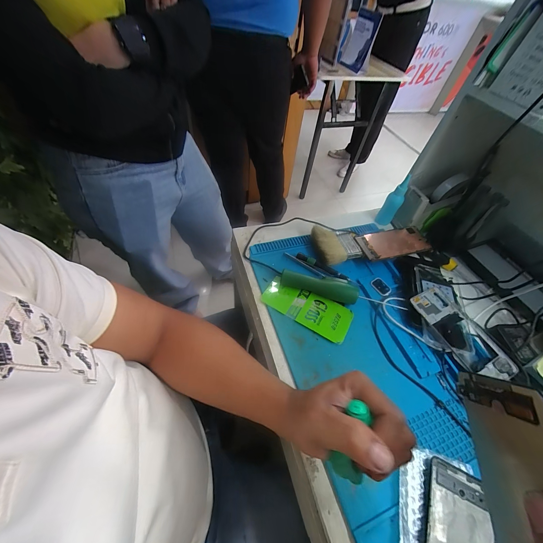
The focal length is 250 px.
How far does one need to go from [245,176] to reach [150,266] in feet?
3.321

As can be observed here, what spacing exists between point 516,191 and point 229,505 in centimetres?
80.4

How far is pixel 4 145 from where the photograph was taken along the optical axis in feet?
3.372

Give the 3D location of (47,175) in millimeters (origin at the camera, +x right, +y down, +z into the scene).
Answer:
(-1058, -456, 1168)

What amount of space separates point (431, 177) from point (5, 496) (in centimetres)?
74.3

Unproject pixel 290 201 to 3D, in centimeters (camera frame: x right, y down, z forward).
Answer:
(13.9, -52.1, 183.6)

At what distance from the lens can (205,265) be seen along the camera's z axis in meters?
1.047

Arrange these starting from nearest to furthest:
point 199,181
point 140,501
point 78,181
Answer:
point 140,501
point 78,181
point 199,181

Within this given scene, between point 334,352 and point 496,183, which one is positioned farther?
point 496,183

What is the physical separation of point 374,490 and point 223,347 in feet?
0.797

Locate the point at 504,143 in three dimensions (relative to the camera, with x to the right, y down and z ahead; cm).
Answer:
(48.4, -26.6, 51.2)

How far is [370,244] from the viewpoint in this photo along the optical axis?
0.497 m

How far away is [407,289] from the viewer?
18.28 inches

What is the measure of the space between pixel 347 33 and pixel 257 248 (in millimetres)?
1224

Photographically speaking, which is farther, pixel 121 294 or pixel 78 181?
pixel 78 181

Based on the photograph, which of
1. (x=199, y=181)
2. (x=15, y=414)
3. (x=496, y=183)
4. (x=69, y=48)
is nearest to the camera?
(x=15, y=414)

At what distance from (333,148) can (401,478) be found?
219.9 cm

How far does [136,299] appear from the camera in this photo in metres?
0.329

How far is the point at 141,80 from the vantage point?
1.381 feet

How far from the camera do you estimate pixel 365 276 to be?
480 millimetres

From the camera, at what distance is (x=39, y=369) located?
7.20 inches

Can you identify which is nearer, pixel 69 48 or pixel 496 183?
pixel 69 48

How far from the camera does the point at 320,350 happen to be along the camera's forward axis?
0.390 metres
